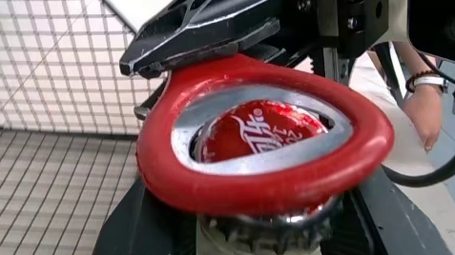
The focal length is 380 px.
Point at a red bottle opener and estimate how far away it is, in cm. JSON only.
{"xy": [291, 178], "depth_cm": 5.7}
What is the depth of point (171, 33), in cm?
8.8
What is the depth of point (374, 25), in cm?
12.8
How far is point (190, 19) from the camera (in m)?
0.088
